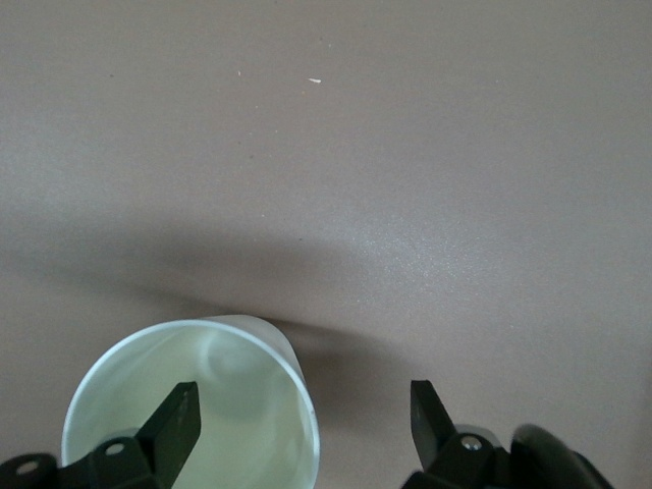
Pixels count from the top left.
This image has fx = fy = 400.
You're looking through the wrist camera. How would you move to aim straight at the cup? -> 2.3 centimetres to the left / 3.7 centimetres down
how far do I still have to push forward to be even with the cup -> 2.3 centimetres
